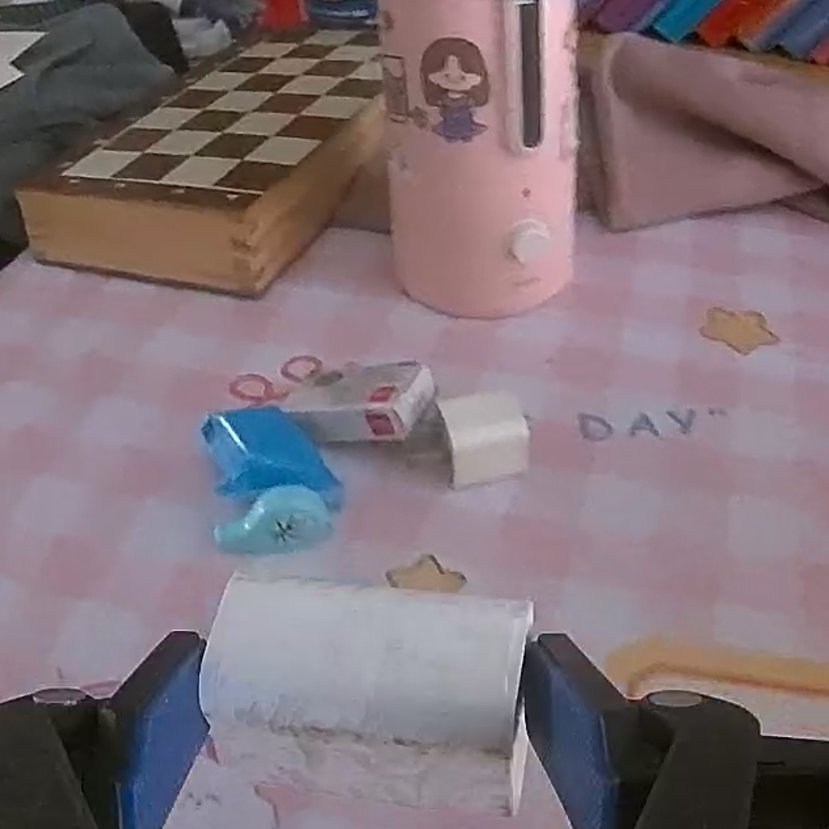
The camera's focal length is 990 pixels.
Query: If the pink cylindrical humidifier tows the blue punch behind it, which way is the pair heading in the image, right or left?
Result: right
Query: Which vertical edge of the picture, left or right, is nearest to the wooden chessboard box located at column 200, row 167?
Result: left
Query: Seen by the camera, which item is not farther right, the blue packet located at column 265, row 455 or the pink cylindrical humidifier?
Result: the blue packet
Query: With a dark bar growing down from the image's top, would the pink cylindrical humidifier stay uncovered longer than the blue punch?
Result: no
Query: Leave the rightmost of the two items and take the other. Which one gets taken, the white cube located at column 484, row 438 or the blue punch?
Result: the blue punch
Query: Which is safer from a crop that removes the bottom part of the photo, the blue packet located at column 265, row 455 or the white plug adapter?
Result: the blue packet
